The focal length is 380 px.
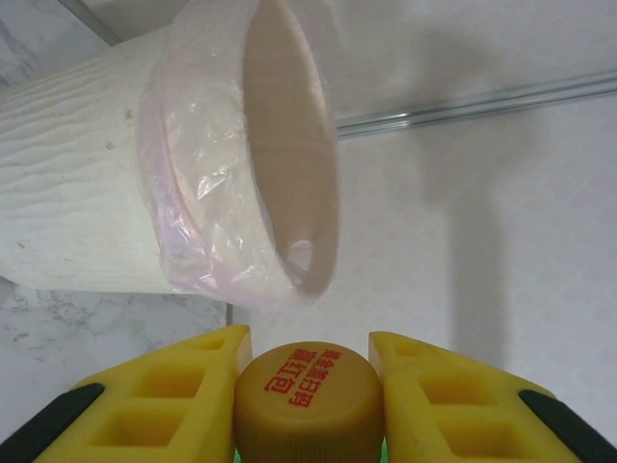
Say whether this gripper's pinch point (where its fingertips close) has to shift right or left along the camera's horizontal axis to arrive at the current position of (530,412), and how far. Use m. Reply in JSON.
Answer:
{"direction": "right", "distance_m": 0.033}

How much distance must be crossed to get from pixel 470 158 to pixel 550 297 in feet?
0.968

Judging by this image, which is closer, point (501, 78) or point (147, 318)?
point (147, 318)

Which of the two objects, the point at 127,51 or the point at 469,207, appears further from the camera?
the point at 469,207

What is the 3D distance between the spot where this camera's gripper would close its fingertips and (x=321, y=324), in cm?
69.2

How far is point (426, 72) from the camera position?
666 millimetres

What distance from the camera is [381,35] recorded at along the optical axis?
0.570m

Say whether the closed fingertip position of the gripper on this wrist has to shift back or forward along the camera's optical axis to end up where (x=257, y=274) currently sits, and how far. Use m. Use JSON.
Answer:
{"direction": "forward", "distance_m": 0.150}

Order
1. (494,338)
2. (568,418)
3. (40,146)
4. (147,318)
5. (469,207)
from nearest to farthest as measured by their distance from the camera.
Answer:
1. (568,418)
2. (40,146)
3. (147,318)
4. (494,338)
5. (469,207)

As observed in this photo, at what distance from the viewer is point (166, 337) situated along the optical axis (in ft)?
1.921

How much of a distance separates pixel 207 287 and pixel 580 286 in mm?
667

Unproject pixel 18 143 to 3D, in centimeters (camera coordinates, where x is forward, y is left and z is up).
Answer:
(28.5, 22.0, 6.6)

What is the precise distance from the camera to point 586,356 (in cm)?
62.5

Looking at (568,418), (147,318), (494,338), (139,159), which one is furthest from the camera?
(494,338)

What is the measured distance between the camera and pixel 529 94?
2.364ft

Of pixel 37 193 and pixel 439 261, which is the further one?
pixel 439 261

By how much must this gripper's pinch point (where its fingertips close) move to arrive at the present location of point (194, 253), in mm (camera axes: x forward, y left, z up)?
(150, 74, 15)

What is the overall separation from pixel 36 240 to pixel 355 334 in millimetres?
576

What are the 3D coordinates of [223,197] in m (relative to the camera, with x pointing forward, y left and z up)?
(0.217, 0.048, 0.019)

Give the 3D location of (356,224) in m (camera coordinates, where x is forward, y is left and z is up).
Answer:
(0.791, -0.102, 0.012)

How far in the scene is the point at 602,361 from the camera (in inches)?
24.32

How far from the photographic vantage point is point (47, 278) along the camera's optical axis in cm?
34.2

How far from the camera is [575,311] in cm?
64.3

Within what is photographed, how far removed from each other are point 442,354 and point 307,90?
0.399 m

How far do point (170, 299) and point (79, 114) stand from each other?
39.5 cm

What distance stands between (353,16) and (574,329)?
622 millimetres

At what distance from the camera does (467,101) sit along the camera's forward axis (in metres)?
0.750
